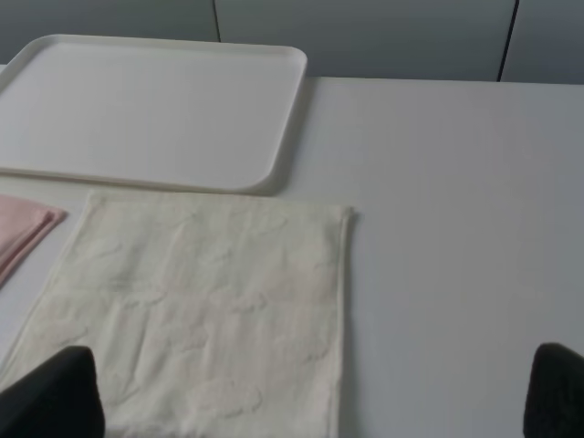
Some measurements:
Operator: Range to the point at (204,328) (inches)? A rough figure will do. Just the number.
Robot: 17
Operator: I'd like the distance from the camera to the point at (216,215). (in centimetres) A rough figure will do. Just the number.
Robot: 51
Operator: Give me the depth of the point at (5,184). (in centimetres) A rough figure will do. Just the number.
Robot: 56
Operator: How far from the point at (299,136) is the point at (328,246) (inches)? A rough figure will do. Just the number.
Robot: 6
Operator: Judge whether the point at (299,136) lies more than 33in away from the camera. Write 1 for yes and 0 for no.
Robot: 0
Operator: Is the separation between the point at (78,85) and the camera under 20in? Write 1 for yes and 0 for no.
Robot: 0
